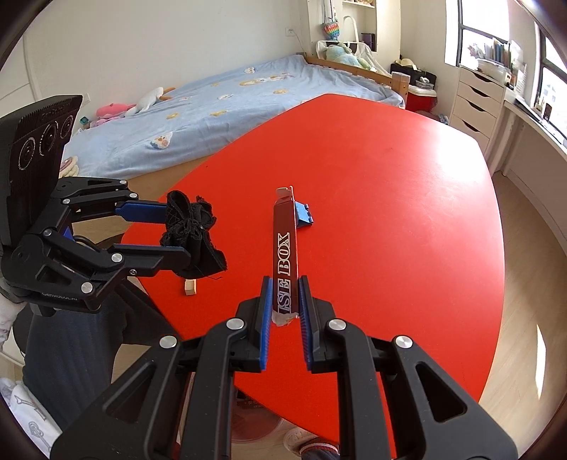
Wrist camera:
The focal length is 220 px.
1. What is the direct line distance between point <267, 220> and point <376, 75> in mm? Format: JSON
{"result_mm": 1032}
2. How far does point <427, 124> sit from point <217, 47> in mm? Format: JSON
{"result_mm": 1583}
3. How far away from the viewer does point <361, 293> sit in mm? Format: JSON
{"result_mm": 198}
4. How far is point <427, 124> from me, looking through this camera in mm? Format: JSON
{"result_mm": 445}
